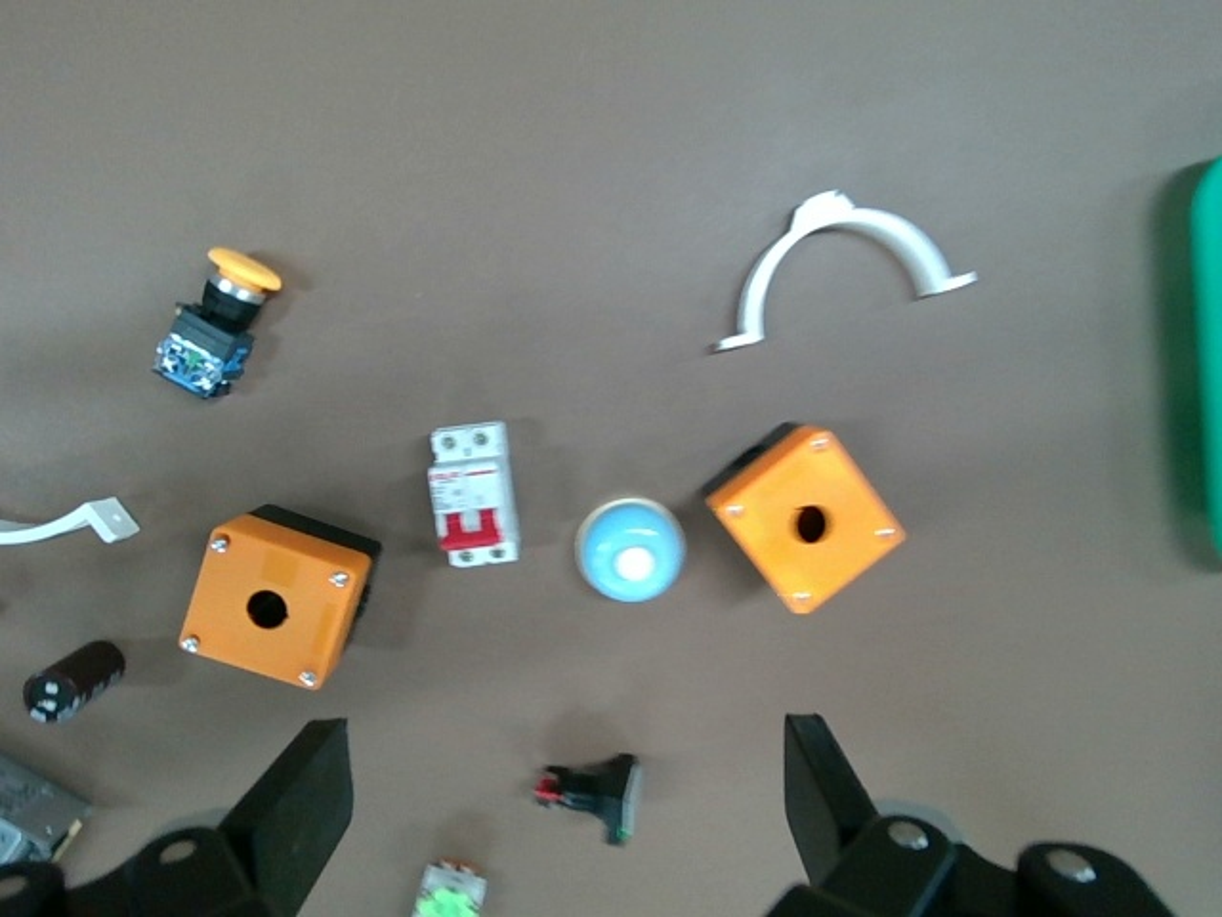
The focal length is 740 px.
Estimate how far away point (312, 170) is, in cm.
41.7
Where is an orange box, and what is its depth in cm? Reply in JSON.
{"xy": [799, 507], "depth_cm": 39.7}
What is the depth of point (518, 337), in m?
0.437
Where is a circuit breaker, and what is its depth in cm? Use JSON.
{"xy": [468, 476], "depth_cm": 38.3}
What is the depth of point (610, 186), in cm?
42.8
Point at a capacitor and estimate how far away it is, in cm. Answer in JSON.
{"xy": [65, 686], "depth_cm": 39.6}
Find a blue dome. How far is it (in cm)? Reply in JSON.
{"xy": [631, 543], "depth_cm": 41.8}
